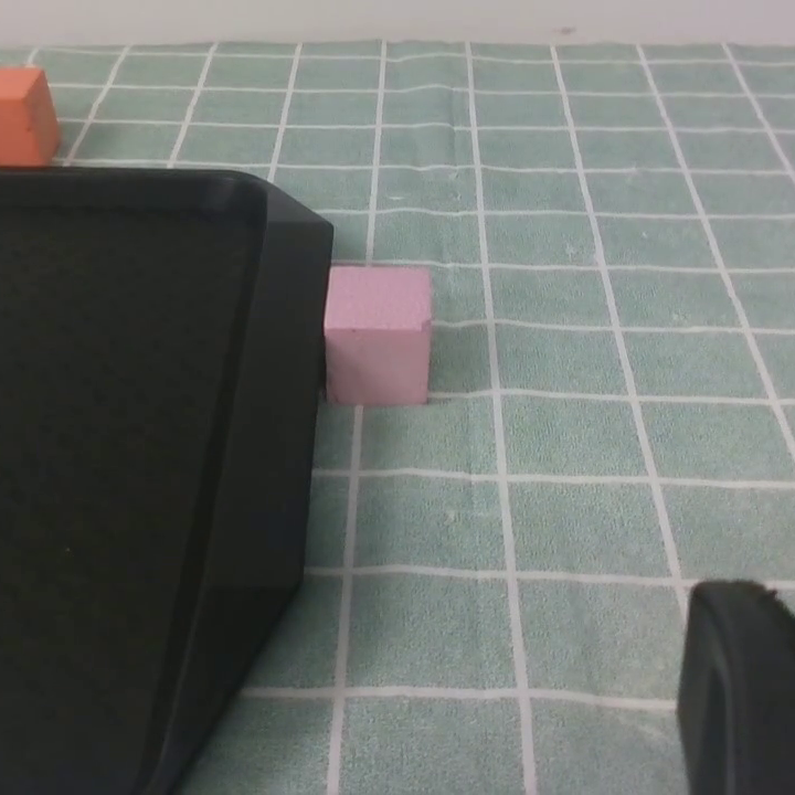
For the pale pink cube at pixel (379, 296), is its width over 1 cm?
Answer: Yep.
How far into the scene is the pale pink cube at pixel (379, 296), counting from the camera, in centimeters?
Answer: Around 32.0 cm.
